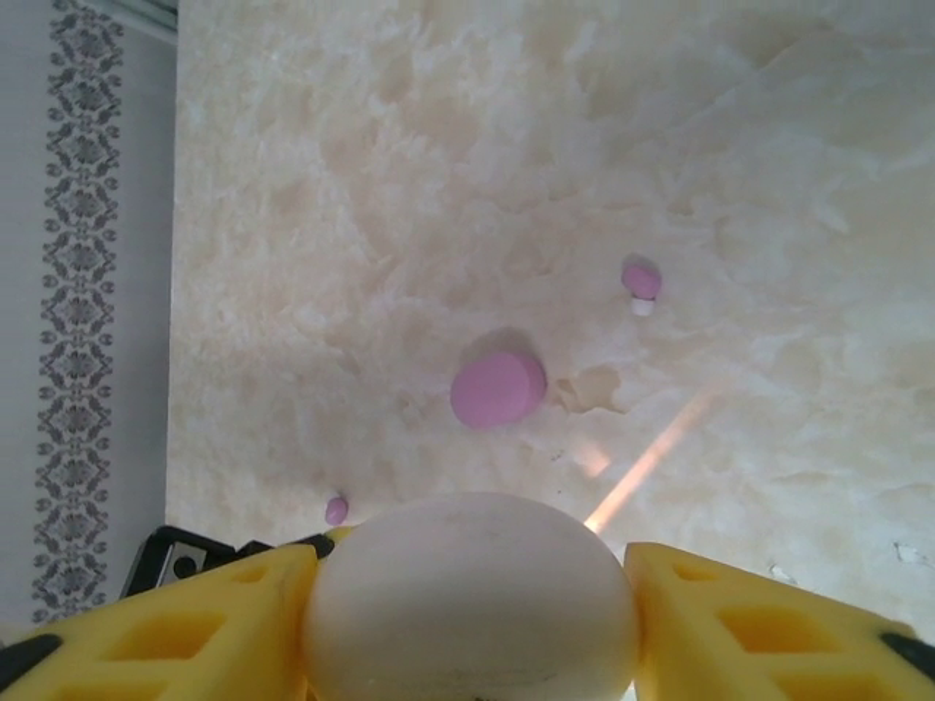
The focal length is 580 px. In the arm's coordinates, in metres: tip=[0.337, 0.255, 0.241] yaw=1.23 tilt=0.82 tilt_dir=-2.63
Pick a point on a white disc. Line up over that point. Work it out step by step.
White disc: pixel (468, 570)
Going straight down, the gripper lands at: (471, 573)
Error right in the picture ≈ 0.009 m
Error up in the picture ≈ 0.004 m
Picture right, in the arm's axes = (cos(yaw), sin(yaw)) = (cos(1.23), sin(1.23)) = (0.334, 0.942)
Picture up, in the arm's axes = (-sin(yaw), cos(yaw)) = (-0.942, 0.334)
Move = error right * picture right + error up * picture up = 0.009 * (0.334, 0.942) + 0.004 * (-0.942, 0.334) = (-0.001, 0.010) m
Target = tip + move = (0.337, 0.255) + (-0.001, 0.010) = (0.336, 0.265) m
Length of the move = sqrt((-0.001)^2 + 0.010^2) = 0.010 m
Lined up before moving (within 0.02 m)? 0.010 < 0.02, so yes
